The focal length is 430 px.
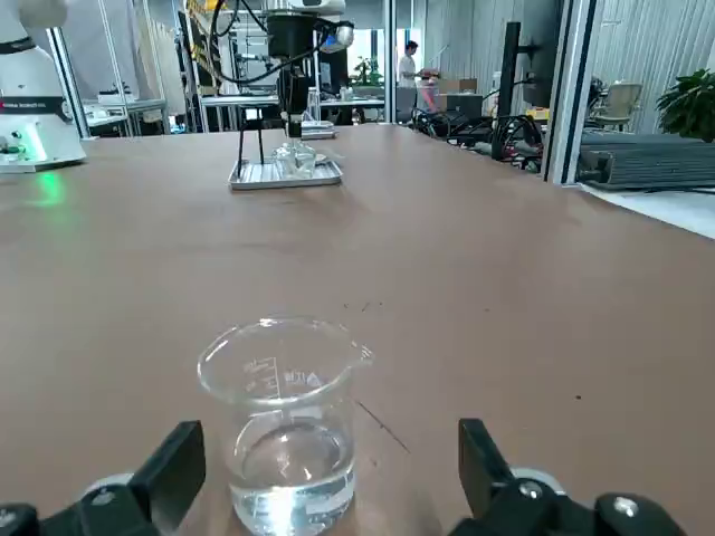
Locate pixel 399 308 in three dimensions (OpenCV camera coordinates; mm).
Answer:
(32, 30, 338)

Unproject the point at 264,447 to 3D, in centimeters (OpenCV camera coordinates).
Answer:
(-4.3, 8.0, 19.5)

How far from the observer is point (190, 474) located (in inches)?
5.00

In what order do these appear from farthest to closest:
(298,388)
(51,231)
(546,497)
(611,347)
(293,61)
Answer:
1. (293,61)
2. (51,231)
3. (611,347)
4. (298,388)
5. (546,497)

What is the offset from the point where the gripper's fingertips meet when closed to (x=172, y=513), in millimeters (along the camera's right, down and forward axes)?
(-41, 11, -41)

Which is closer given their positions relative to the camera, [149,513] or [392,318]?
[149,513]

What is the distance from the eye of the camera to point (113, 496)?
95 millimetres

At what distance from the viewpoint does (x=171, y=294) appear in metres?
0.372

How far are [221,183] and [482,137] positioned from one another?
767mm

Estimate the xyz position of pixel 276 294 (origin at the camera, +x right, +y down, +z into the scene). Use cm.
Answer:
(-7.0, 2.1, 36.8)

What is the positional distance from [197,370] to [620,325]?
29.3 centimetres

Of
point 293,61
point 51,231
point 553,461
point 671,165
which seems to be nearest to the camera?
point 553,461

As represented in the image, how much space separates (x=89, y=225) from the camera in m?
0.565

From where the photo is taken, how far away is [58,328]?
0.320m

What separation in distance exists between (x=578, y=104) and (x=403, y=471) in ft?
2.100

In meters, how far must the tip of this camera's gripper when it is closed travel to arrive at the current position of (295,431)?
0.054

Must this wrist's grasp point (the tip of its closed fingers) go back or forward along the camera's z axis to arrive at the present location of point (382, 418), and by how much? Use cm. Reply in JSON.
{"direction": "forward", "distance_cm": 7.3}

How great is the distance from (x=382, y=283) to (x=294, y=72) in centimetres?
45.3

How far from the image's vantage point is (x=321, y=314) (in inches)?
13.13

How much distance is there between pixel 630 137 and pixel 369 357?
848 mm

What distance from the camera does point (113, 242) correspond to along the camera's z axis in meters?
0.498

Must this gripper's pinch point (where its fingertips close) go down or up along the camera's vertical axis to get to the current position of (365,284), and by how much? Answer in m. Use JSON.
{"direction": "up", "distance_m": 0.042}

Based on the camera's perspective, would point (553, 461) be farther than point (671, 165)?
No

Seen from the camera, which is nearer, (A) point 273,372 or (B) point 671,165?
(A) point 273,372

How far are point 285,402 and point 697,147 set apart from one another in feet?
2.736

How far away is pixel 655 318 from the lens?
318mm

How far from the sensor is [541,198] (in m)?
0.636
